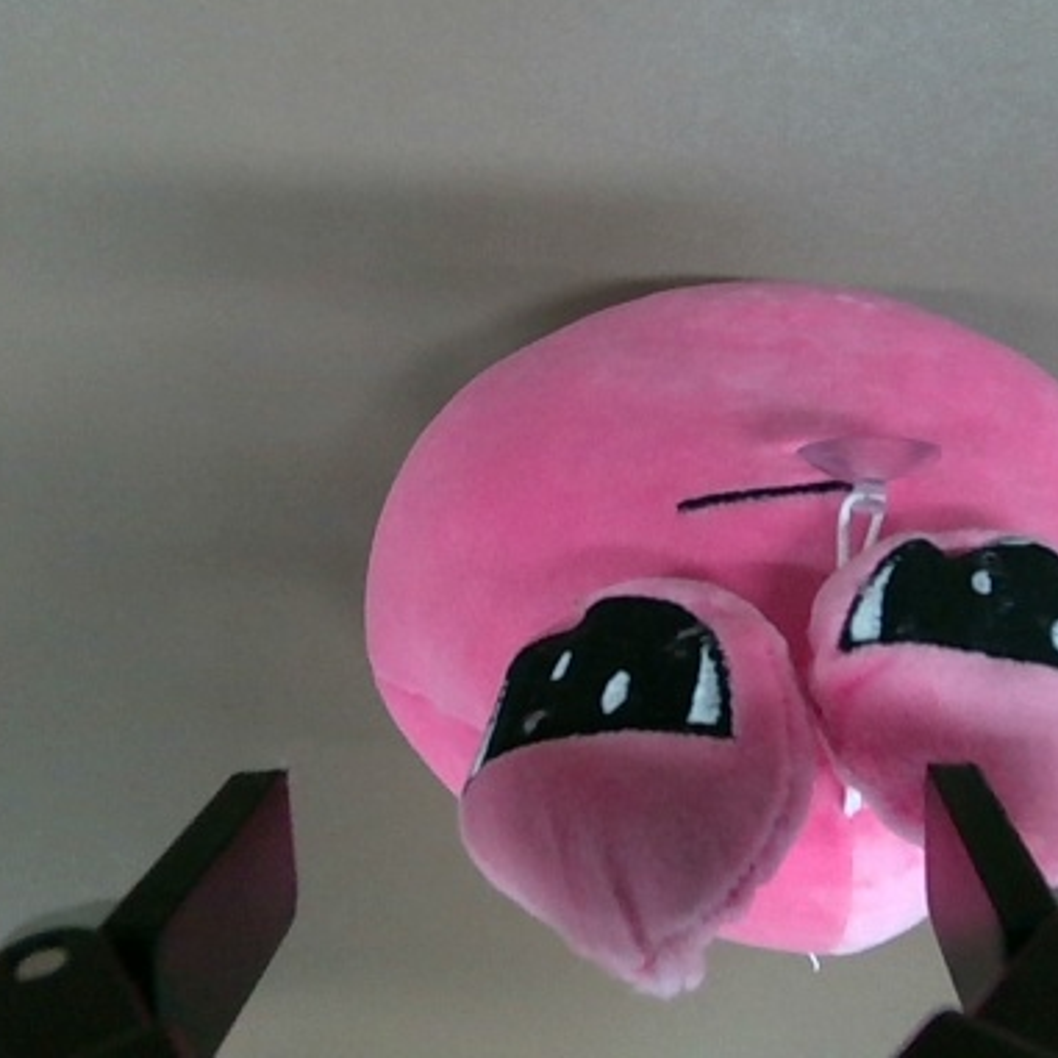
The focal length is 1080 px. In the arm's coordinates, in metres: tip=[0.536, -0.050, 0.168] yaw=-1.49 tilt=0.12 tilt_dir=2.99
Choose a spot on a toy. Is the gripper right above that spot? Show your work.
Toy: pixel (751, 551)
Where the gripper would land: (610, 787)
Offset right in the image ≈ 0.024 m
Offset up in the image ≈ 0.020 m
Image right, in the arm's axes = (cos(yaw), sin(yaw)) = (cos(-1.49), sin(-1.49)) = (0.081, -0.997)
Image up, in the arm's axes = (-sin(yaw), cos(yaw)) = (0.997, 0.081)
Move = offset right × image right + offset up × image up = 0.024 × (0.081, -0.997) + 0.020 × (0.997, 0.081) = (0.022, -0.022) m
Goal = tip + move = (0.536, -0.050) + (0.022, -0.022) = (0.558, -0.072) m
Distance to move = √(0.022² + (-0.022)²) = 0.031 m
Lined up (within 0.02 m)? 0.031 ≥ 0.02, so no
